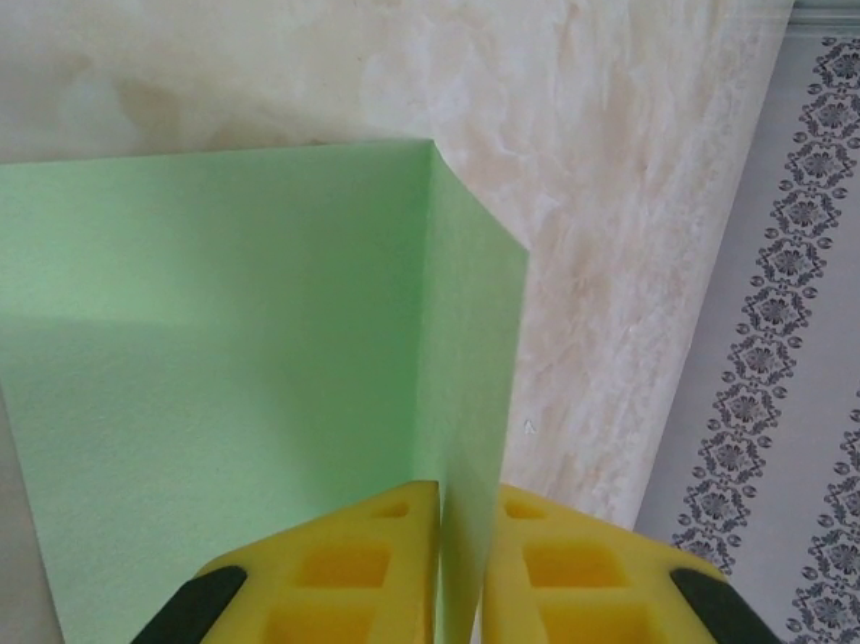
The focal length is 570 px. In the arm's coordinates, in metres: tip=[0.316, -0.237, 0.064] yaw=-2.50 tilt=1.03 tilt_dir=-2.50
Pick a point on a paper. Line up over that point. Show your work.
Paper: at (233, 369)
Going straight down, the gripper lands at: (257, 414)
Offset right in the picture: about -0.003 m
Offset up in the picture: about 0.012 m
Picture right, in the arm's axes = (cos(yaw), sin(yaw)) = (cos(-2.50), sin(-2.50)) = (-0.801, -0.598)
Picture up, in the arm's axes = (-sin(yaw), cos(yaw)) = (0.598, -0.801)
Move = offset right * picture right + offset up * picture up = -0.003 * (-0.801, -0.598) + 0.012 * (0.598, -0.801) = (0.010, -0.008) m
Target = tip + move = (0.316, -0.237) + (0.010, -0.008) = (0.326, -0.245) m
Length of the move = sqrt(0.010^2 + (-0.008)^2) = 0.013 m
Lined up to begin with (within 0.02 m)? 0.013 < 0.02, so yes
